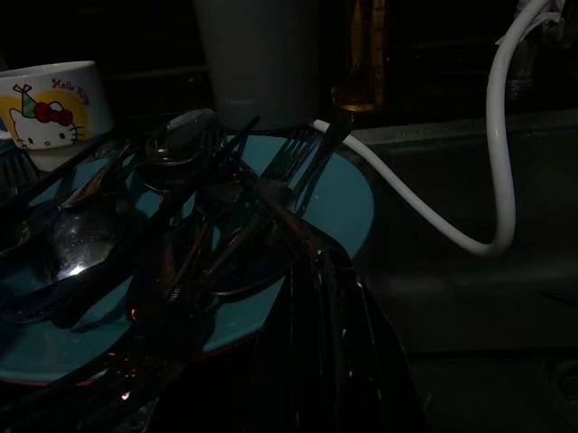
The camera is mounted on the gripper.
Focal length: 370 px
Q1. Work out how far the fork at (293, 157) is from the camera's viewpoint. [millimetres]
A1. 250 mm

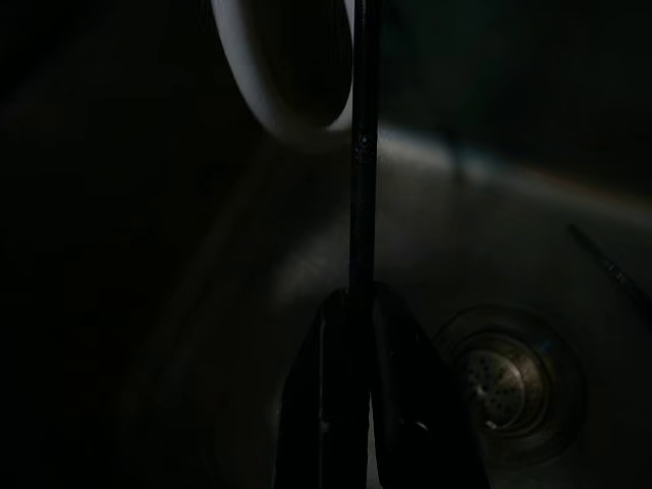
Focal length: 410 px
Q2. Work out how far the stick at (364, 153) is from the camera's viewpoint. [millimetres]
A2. 94 mm

